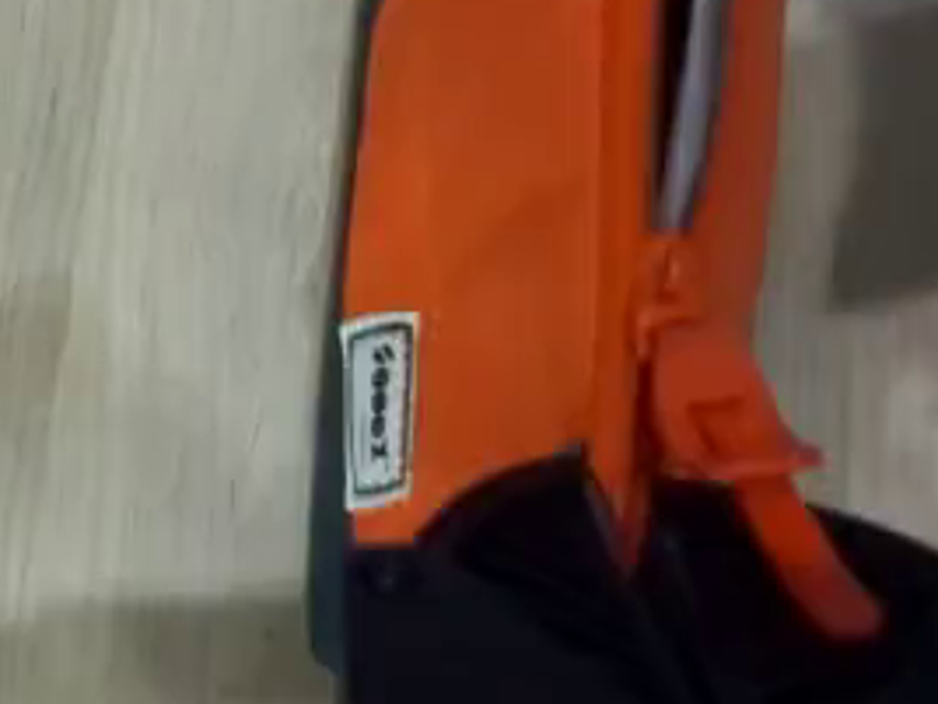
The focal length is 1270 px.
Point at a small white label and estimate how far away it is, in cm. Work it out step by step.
Pixel: (379, 337)
Opposite edges: (379, 316), (379, 506)
Size in pixels = 506 - 316 = 190 px
True size ≈ 3.3 cm
Depth = focal length · true size / size in pixels = 1270 · 3.3 / 190 = 22.1 cm
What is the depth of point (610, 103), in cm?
19.8
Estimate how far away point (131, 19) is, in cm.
32.0
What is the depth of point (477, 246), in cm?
21.1
